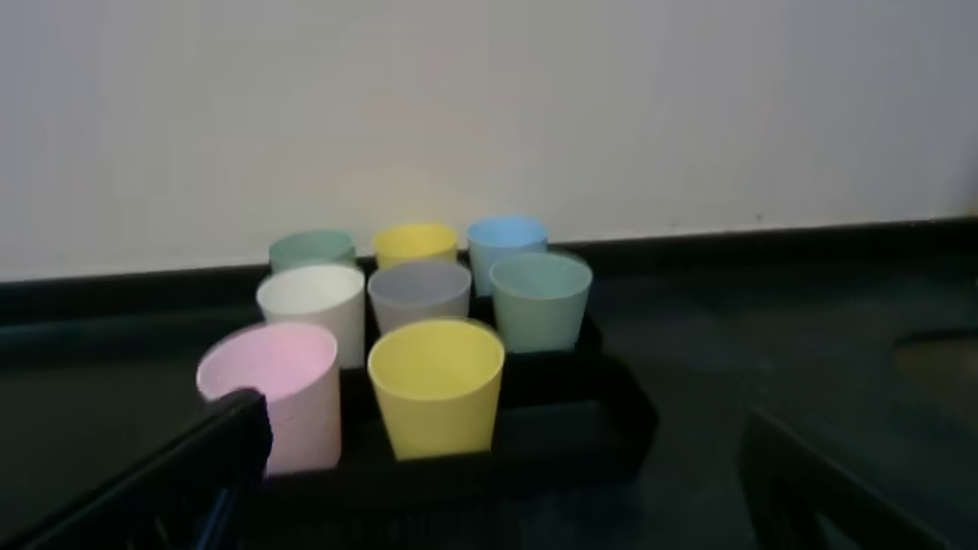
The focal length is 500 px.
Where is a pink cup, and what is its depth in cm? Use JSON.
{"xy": [272, 358], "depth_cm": 31.0}
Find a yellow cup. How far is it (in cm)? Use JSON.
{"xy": [436, 358], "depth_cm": 31.0}
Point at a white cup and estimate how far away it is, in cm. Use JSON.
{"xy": [310, 295], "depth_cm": 38.3}
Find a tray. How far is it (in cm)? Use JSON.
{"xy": [578, 422], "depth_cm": 35.2}
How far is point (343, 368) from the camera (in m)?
0.34
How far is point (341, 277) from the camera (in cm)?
38.7
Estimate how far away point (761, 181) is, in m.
0.53
